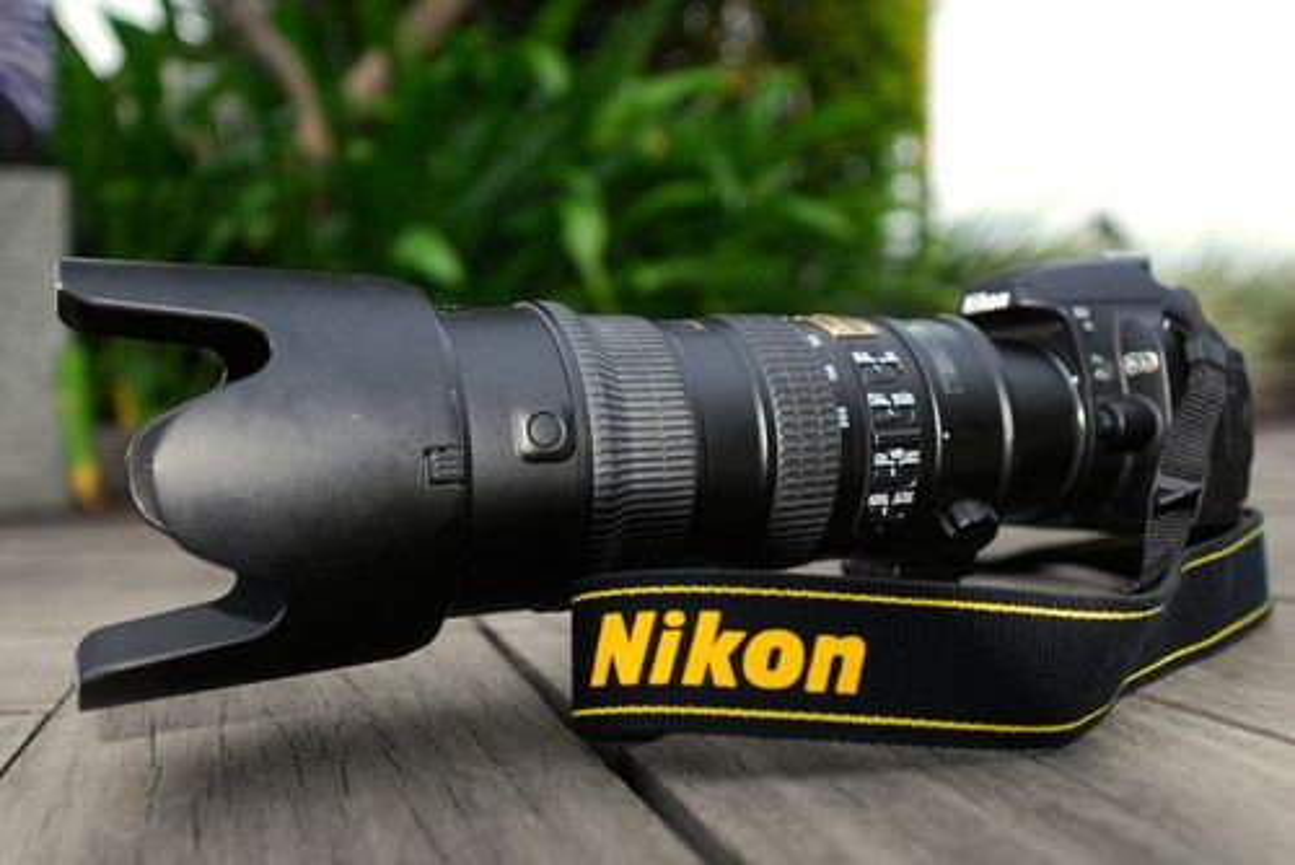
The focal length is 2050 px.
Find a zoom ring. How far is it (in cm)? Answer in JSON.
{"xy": [633, 438], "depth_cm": 60.3}
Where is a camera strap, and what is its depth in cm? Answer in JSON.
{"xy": [928, 625], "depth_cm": 61.4}
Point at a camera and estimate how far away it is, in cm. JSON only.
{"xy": [609, 446], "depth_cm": 59.7}
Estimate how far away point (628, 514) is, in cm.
60.5
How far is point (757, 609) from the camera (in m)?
0.604
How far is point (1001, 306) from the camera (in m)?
0.773
